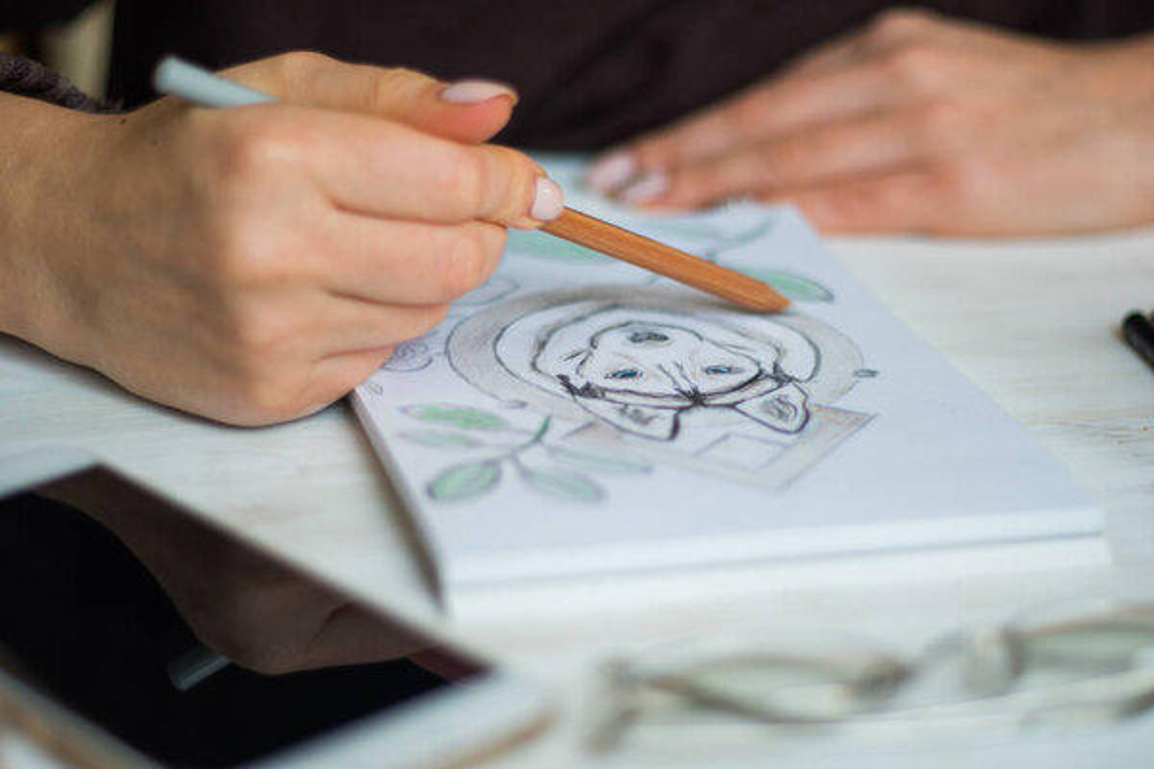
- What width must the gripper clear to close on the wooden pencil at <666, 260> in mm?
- 7 mm
